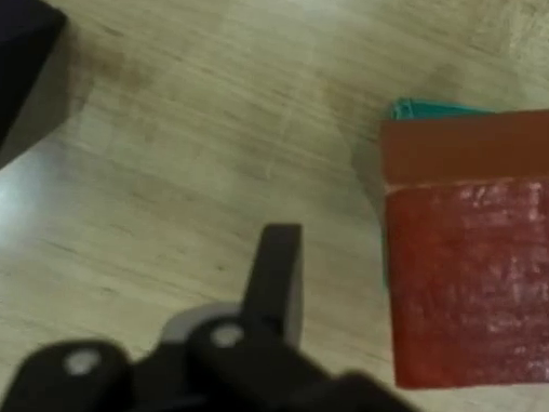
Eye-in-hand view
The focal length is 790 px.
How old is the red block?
Can't tell from the photo.
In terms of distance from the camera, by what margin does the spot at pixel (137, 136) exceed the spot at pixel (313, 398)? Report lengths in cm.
16.9 centimeters
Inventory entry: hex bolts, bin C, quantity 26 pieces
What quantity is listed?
26 pieces
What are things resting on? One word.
Table
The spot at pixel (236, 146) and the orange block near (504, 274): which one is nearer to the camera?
The orange block near (504, 274)
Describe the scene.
A reddish block with a brownish-orange side sits at the right, with a teal object partly visible beneath it. Dark gripper parts are at the bottom, and part of a black object shows in the top left corner. Everything is seen against a light wood-grain surface.
